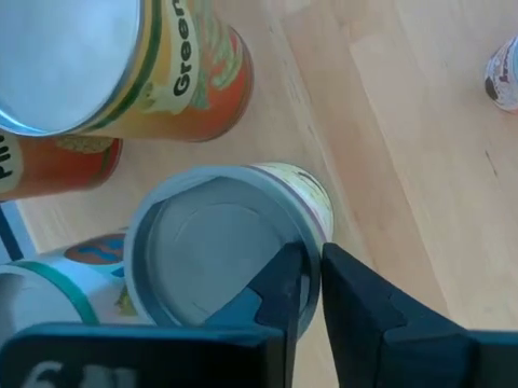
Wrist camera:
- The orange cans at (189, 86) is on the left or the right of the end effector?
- Left.
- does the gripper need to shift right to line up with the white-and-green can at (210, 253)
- No.
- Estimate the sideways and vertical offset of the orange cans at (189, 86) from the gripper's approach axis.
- 41 millimetres to the left; 50 millimetres up.
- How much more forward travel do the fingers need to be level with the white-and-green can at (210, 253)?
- Approx. 14 millimetres.
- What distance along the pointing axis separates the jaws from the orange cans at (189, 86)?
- Approx. 33 millimetres.
